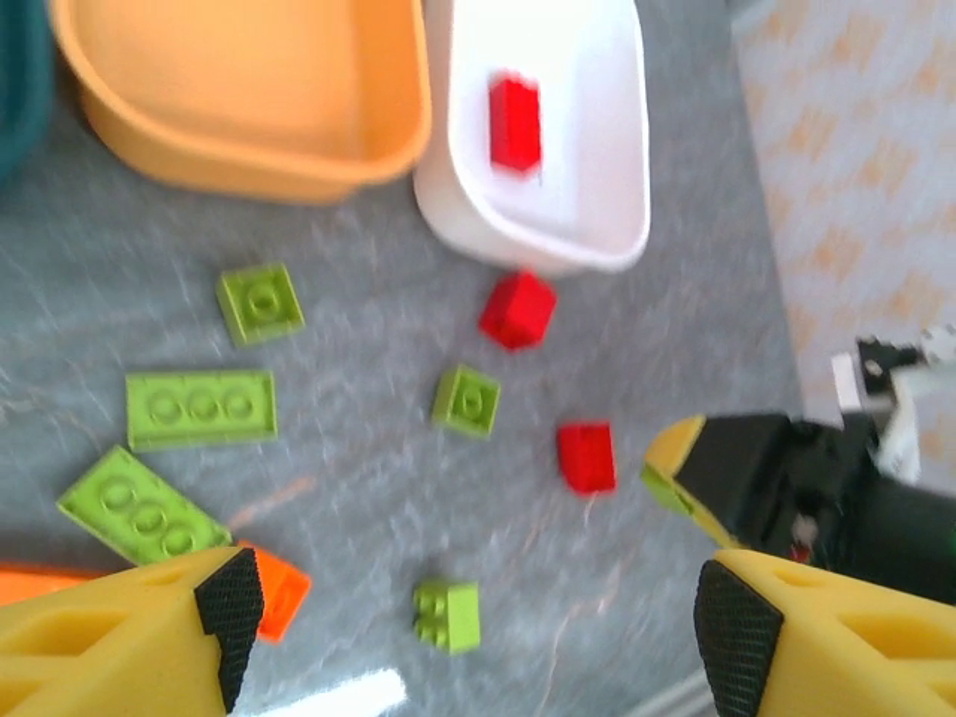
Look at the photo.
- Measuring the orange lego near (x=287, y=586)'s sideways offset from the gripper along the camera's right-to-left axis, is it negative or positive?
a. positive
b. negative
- a
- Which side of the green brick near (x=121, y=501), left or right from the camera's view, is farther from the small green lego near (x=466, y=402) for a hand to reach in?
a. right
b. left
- b
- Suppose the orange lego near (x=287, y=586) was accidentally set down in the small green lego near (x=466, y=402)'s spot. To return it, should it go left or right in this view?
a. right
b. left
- b
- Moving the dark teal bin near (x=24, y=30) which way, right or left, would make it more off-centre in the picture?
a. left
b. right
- a
